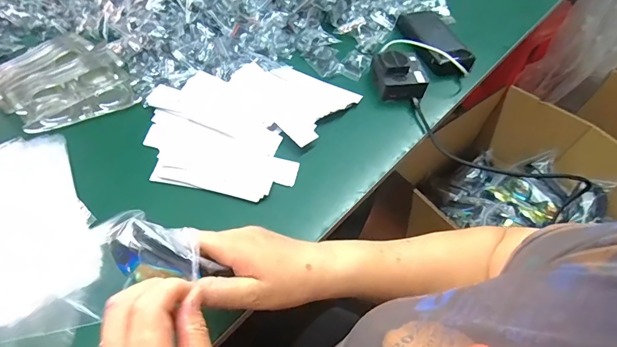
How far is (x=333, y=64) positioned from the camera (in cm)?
64.2

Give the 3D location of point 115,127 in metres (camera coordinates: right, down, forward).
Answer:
(-0.273, -0.065, 0.526)

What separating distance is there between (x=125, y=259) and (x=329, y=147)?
321 mm

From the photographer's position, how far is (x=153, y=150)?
500 millimetres

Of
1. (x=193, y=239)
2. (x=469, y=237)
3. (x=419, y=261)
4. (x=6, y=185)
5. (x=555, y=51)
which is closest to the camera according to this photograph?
(x=193, y=239)

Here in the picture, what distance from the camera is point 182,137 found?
0.51 m

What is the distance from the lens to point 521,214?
835 millimetres

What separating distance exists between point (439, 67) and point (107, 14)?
0.58 meters

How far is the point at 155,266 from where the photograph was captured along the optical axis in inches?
10.69

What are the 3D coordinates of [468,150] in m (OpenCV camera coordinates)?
(0.405, -0.057, 0.978)

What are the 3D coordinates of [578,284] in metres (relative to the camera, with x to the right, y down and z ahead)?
(0.141, 0.058, 0.202)

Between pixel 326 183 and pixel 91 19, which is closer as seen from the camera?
pixel 326 183

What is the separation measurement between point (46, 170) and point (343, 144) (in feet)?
1.28

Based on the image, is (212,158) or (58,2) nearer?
(212,158)

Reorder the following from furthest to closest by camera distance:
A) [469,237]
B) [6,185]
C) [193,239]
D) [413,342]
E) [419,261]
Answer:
[6,185]
[469,237]
[419,261]
[193,239]
[413,342]

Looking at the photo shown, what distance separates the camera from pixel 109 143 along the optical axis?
506 mm

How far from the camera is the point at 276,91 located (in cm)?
57.5

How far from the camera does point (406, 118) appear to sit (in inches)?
23.20

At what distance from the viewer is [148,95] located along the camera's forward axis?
1.835 ft

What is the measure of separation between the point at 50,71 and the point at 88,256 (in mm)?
307

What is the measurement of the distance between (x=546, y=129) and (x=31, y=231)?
0.96m

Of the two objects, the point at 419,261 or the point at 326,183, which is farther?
the point at 326,183

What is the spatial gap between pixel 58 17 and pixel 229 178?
1.588ft
